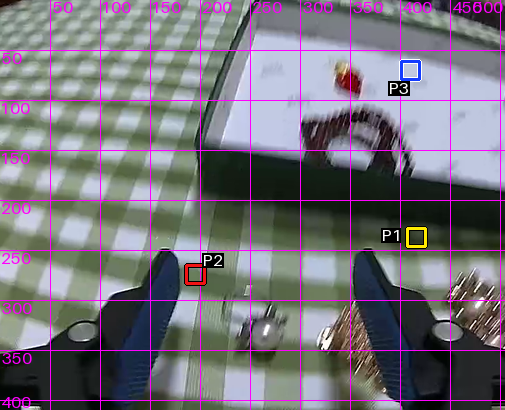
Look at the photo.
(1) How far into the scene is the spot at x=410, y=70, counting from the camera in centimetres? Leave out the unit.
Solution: 29.5
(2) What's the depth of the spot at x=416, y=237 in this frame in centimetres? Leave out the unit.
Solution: 18.1
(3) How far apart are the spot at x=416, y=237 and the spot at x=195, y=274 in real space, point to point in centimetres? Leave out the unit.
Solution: 10.9
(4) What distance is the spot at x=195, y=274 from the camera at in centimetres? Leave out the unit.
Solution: 16.1
